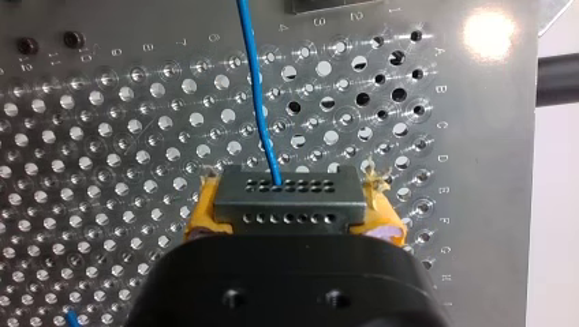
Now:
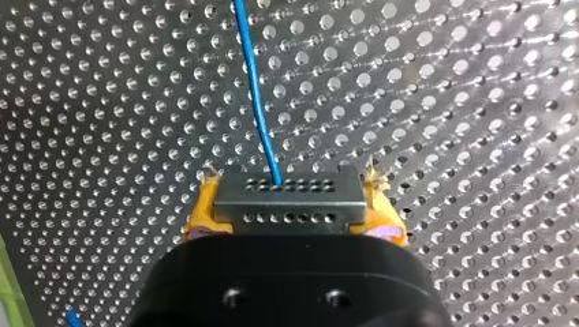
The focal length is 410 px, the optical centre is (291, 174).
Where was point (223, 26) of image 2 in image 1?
out of view
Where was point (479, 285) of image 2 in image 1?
out of view
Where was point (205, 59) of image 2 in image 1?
out of view
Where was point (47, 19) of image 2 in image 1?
out of view
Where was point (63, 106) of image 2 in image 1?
out of view
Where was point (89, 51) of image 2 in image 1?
out of view
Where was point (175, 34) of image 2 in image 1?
out of view
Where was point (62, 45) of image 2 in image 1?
out of view
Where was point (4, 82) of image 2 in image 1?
out of view
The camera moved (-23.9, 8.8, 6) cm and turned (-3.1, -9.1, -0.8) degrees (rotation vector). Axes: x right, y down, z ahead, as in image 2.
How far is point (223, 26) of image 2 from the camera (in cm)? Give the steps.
Match in image 1: out of view, so can't triangulate
Estimated depth ≈ 31.6 cm
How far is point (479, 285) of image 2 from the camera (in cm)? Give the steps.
Match in image 1: out of view, so can't triangulate
Estimated depth ≈ 32.9 cm
